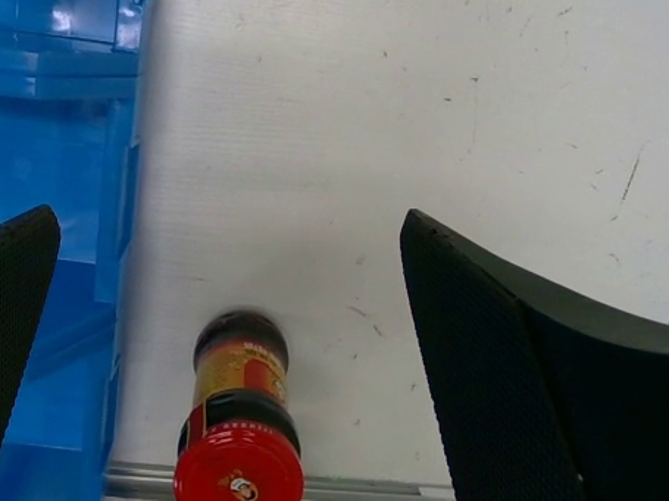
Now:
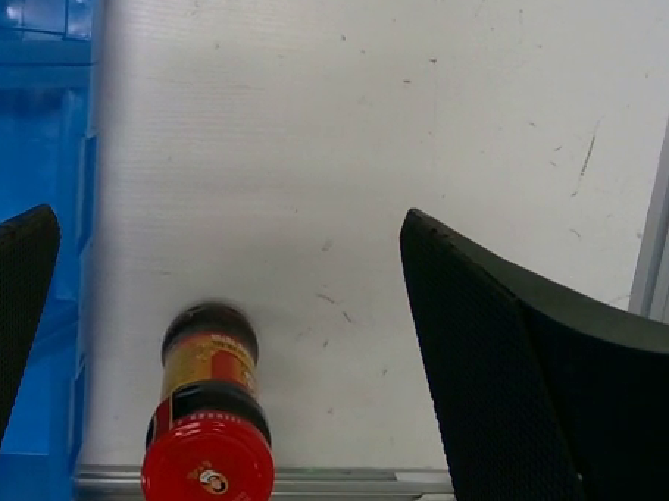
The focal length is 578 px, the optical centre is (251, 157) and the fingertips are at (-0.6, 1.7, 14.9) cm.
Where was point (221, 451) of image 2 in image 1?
[252, 460]
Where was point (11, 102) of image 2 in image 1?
[58, 108]
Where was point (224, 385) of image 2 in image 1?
[255, 394]
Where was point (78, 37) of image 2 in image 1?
[127, 49]
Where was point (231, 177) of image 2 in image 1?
[269, 188]
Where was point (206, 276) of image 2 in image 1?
[240, 284]
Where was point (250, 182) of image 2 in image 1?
[287, 194]
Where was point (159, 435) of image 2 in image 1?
[192, 441]
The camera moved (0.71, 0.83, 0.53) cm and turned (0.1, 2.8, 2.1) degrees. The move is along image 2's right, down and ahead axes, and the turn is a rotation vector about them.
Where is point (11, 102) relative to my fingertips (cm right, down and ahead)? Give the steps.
In image 1: (58, 108)
Lens distortion: small
With the camera's turn undone = (58, 108) rotated by (-0.1, -2.8, -2.1) degrees = (24, 116)
Parallax in y = 116 - 102 = 14 px
Pixels from centre = 116 - 157 = -41 px
Depth = (focal length * move down - pixels from centre * move ahead) / parallax = (578 * 0.83 - (-41) * 0.53) / 14 = (479.74 - (-21.73)) / 14 = 501.47 / 14 = 35.8 cm
Right of the camera ≈ -15.1 cm
Down from the camera ≈ -3.5 cm
Offset = (right, down, depth) - fingertips = (-15.1, -3.5, 35.8) - (-0.6, 1.7, 14.9) = (-14.5, -5.2, 20.9) cm
Between the fingers? no
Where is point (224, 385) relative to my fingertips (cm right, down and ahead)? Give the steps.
In image 1: (255, 394)
Lens distortion: small, but there's too little parallax to triangulate reliably
Estimated depth ≈ 30.6 cm
Right of the camera = (x - centre x) * depth / focal length = (224 - 251) * 30.6 / 578 = -1.4 cm
Down from the camera = (y - centre y) * depth / focal length = (385 - 157) * 30.6 / 578 = 12.1 cm
Offset = (right, down, depth) - fingertips = (-1.4, 12.1, 30.6) - (-0.6, 1.7, 14.9) = (-0.8, 10.4, 15.7) cm
Between the fingers? no
